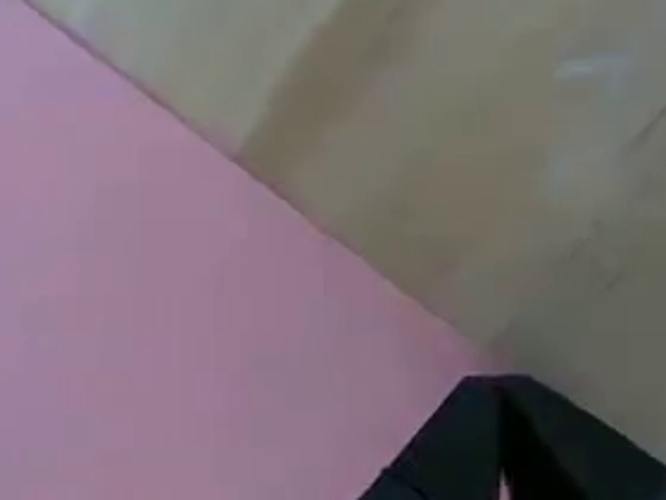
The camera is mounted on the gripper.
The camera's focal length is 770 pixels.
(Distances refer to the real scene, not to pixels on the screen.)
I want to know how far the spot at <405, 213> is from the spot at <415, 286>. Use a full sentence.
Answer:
From the spot at <405, 213> to the spot at <415, 286> it is 11 mm.
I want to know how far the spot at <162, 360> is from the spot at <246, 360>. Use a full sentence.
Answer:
From the spot at <162, 360> to the spot at <246, 360> it is 16 mm.
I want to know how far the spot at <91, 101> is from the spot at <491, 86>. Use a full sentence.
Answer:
From the spot at <91, 101> to the spot at <491, 86> it is 66 mm.
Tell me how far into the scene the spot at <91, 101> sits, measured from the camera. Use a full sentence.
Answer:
The spot at <91, 101> appears at a camera distance of 132 mm.
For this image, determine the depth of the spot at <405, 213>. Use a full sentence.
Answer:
The spot at <405, 213> appears at a camera distance of 115 mm.
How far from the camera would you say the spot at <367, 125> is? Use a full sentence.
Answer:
The range from the camera to the spot at <367, 125> is 115 mm.
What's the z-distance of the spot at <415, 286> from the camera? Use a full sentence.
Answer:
The distance between the camera and the spot at <415, 286> comes out to 116 mm.
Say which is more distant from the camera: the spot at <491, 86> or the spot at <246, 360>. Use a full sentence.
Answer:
Comparing the spot at <246, 360> and the spot at <491, 86>, the more distant object is the spot at <246, 360>.
